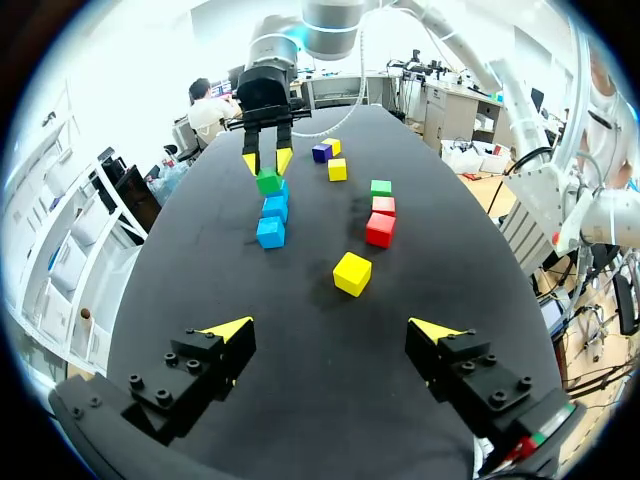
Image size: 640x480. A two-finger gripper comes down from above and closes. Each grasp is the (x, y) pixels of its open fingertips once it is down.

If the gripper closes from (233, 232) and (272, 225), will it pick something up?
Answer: No

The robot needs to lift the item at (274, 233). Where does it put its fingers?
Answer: [[256, 238], [290, 234]]

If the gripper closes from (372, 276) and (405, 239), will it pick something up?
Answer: No

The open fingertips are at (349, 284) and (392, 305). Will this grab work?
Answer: No

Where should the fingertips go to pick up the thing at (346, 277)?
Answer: [[333, 268], [373, 289]]

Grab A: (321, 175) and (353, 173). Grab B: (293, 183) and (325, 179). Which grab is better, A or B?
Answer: A

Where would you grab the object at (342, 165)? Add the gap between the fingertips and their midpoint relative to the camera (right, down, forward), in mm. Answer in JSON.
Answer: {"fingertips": [[323, 175], [351, 173]], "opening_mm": 50, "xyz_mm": [14, -128, 370]}

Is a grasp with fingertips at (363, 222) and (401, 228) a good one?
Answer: Yes

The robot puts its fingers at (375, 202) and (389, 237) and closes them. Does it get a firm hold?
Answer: No

